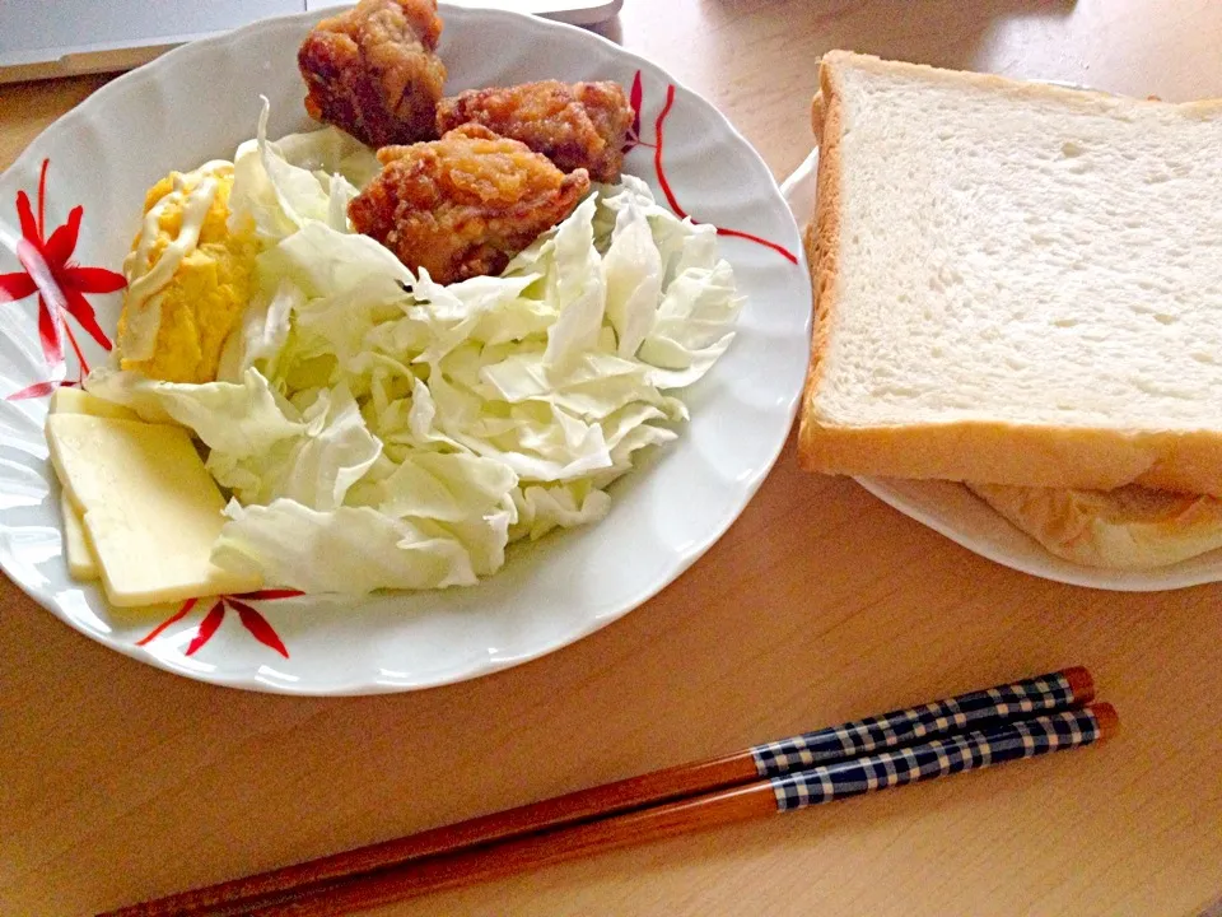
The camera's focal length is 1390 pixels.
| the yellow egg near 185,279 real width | 0.03 m |
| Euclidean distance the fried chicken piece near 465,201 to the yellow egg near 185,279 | 0.07 m |
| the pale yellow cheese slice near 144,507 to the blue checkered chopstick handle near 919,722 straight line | 0.20 m |
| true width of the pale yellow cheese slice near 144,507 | 0.03 m |
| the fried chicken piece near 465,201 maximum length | 0.06 m |
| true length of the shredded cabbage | 0.17 m |
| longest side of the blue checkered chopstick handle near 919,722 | 0.08 m |
